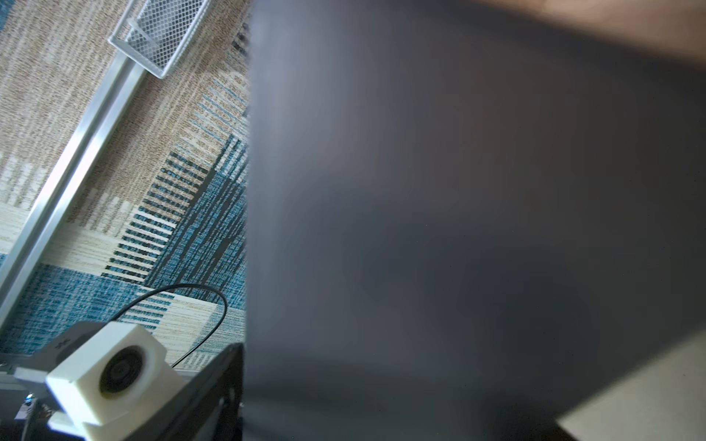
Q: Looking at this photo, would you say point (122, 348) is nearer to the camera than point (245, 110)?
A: yes
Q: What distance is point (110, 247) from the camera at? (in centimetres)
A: about 42.1 centimetres
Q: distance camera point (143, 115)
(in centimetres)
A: about 37.3 centimetres
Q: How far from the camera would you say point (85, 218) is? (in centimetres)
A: about 39.0 centimetres
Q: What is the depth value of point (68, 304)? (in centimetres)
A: about 42.6 centimetres
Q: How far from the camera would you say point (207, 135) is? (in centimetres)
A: about 41.9 centimetres
